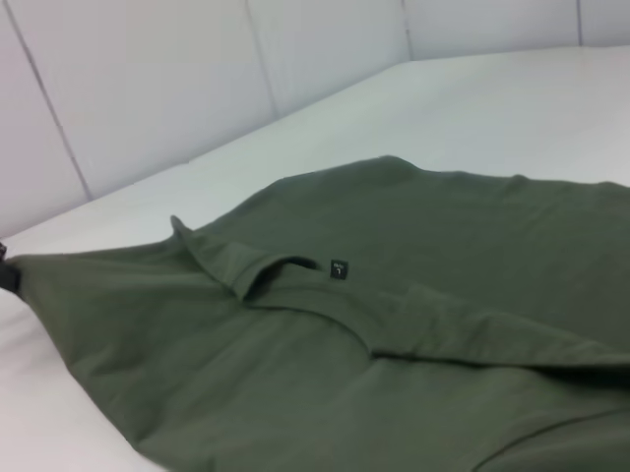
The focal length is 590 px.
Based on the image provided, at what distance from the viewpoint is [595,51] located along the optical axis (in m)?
1.007

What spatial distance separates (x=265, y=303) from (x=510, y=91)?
2.001 feet

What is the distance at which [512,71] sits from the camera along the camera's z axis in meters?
1.024

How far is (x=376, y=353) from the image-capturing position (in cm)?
39.0

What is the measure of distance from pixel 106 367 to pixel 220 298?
0.102 m

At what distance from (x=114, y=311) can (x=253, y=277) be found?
0.368ft

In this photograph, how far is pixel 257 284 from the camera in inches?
19.47

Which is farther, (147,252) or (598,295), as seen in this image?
(147,252)

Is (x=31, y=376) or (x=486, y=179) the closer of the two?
(x=31, y=376)

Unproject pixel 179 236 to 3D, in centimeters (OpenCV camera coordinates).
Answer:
(-14.7, -0.1, 62.2)

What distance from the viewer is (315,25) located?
115.9cm

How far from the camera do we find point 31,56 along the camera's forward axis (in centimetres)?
83.6

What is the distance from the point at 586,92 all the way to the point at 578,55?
243 mm

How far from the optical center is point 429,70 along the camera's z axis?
1.198m

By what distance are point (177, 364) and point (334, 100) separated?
2.721 feet

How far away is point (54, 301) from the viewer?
49.7 centimetres

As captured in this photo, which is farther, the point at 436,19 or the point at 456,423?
the point at 436,19

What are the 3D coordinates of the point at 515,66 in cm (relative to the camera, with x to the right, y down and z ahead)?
(33.9, -29.9, 104.9)

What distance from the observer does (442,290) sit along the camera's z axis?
439mm

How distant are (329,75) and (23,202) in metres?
0.628

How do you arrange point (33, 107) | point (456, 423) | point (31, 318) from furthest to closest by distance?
point (33, 107)
point (31, 318)
point (456, 423)

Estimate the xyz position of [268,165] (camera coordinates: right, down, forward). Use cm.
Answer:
(-7.7, -10.5, 86.9)

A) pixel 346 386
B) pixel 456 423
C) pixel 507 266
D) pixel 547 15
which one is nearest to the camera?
pixel 456 423
